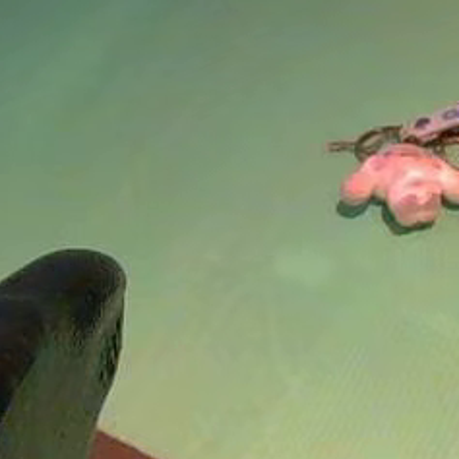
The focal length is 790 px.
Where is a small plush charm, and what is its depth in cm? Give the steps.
Location: (407, 177)
Endpoints: (361, 166), (458, 205)
Size in the image = sqrt((458 - 361)^2 + (205 - 166)^2) = 105 px
Real size: about 4.4 cm
Depth = focal length * real size / size in the image = 790 * 4.4 / 105 = 33.1 cm
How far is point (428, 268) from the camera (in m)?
0.312
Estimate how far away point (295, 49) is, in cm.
41.2
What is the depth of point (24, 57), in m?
0.437
